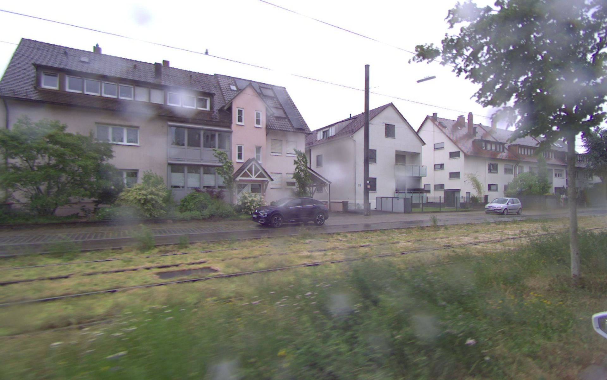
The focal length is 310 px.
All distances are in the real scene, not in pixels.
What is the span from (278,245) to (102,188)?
14.2 m

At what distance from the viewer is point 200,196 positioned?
19.7 metres

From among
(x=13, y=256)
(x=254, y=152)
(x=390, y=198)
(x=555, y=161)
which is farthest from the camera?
(x=555, y=161)

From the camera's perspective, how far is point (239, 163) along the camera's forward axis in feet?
78.7

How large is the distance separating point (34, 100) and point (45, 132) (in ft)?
15.2

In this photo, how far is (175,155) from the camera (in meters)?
21.6

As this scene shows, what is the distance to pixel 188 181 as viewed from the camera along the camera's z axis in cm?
2213

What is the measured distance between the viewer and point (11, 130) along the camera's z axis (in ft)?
47.1

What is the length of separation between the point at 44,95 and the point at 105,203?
6872 mm

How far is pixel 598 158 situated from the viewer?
48.2 metres

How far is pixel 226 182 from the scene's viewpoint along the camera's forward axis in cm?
2024

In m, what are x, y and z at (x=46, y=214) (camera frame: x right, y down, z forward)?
(-12.85, 1.04, 15.44)

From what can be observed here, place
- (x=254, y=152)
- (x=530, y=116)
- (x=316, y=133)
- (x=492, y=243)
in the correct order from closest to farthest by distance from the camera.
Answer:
(x=530, y=116)
(x=492, y=243)
(x=254, y=152)
(x=316, y=133)

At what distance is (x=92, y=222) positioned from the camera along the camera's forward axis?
51.3 feet

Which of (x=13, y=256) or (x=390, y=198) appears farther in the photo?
(x=390, y=198)

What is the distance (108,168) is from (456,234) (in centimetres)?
1797

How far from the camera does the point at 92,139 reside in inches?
774

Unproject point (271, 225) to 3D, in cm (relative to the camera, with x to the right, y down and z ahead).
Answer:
(-176, 164, 1581)

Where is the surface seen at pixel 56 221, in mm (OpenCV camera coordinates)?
(-11985, 1340, 14960)

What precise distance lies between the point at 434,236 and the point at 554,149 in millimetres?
57807

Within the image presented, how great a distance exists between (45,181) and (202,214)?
939 centimetres

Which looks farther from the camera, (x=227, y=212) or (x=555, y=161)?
(x=555, y=161)

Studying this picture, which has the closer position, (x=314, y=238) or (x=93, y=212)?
(x=314, y=238)
